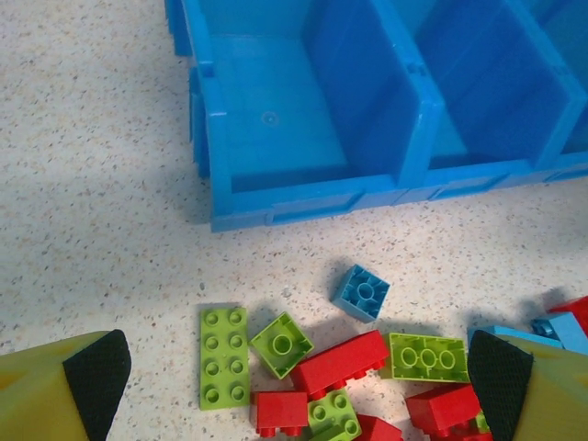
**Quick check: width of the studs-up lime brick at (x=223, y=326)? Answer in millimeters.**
31 millimetres

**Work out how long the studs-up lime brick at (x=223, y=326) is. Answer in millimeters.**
62 millimetres

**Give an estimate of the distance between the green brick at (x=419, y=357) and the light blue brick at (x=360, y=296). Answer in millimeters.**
61 millimetres

